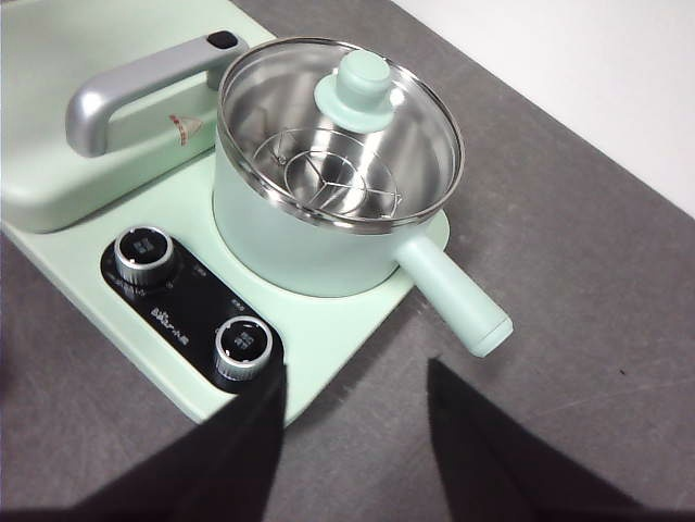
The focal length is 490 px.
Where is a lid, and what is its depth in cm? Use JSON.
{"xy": [365, 160], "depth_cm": 36.8}
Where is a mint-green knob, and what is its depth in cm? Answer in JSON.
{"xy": [351, 97], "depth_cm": 26.9}
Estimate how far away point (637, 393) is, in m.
0.441
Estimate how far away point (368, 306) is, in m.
0.345
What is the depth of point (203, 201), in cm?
35.1
